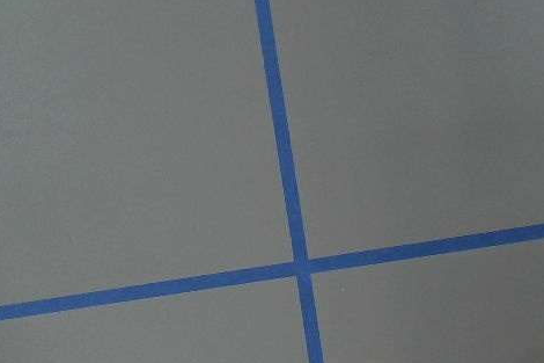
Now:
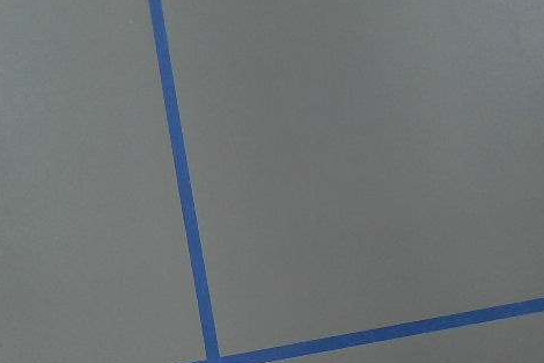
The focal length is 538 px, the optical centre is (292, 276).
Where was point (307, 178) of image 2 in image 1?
[411, 62]
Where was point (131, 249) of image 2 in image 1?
[213, 139]
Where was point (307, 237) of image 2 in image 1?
[409, 129]
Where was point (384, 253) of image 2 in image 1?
[495, 150]
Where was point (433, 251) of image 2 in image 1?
out of view
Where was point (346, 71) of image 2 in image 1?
out of view
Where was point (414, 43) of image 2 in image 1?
out of view
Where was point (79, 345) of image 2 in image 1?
[156, 241]
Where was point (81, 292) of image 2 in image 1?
[158, 185]
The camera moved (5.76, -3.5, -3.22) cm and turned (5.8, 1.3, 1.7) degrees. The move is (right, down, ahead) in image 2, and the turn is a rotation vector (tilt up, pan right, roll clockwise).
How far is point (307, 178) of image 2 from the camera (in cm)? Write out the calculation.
In image 1: (411, 62)
Lens distortion: small
Without the rotation = (411, 62) rotated by (-5.8, -1.3, -1.7) degrees = (389, 121)
Shift in x = 389 - 307 = 82 px
Pixels from centre = 389 - 292 = 97 px
Depth = (focal length * move right - pixels from centre * move ahead) / shift = (538 * 5.76 - 97 * (-3.22)) / 82 = (3098.88 - (-312.34)) / 82 = 3411.22 / 82 = 41.6 cm
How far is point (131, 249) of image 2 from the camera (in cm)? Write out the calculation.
In image 1: (213, 139)
Lens distortion: small
Without the rotation = (213, 139) rotated by (-5.8, -1.3, -1.7) degrees = (199, 198)
Shift in x = 199 - 131 = 68 px
Pixels from centre = 199 - 292 = -93 px
Depth = (focal length * move right - pixels from centre * move ahead) / shift = (538 * 5.76 - (-93) * (-3.22)) / 68 = (3098.88 - 299.46) / 68 = 2799.42 / 68 = 41.2 cm
